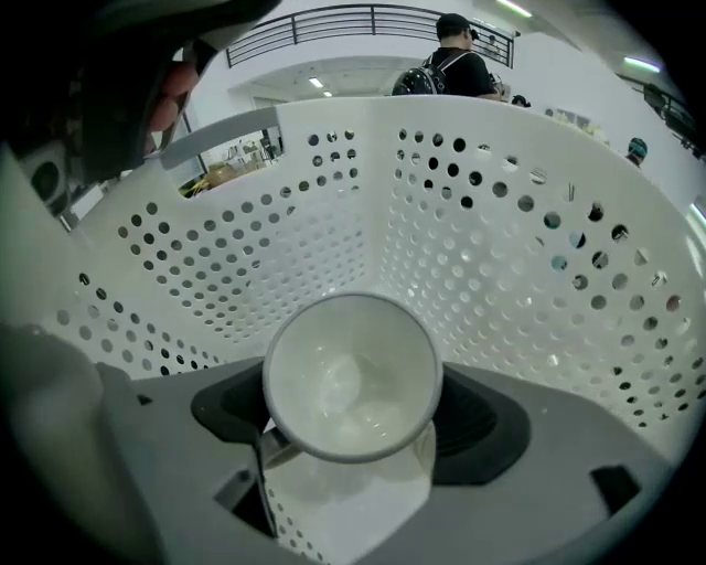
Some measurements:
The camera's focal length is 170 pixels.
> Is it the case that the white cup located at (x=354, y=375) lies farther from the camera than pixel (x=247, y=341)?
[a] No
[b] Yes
a
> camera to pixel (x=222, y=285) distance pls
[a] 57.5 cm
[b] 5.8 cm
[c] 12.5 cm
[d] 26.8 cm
c
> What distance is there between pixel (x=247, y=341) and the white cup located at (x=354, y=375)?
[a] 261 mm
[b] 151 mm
b
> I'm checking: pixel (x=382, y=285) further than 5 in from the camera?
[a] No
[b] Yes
b
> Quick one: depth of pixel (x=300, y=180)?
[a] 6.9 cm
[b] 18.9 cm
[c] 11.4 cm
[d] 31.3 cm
c
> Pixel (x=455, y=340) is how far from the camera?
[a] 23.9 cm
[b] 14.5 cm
b
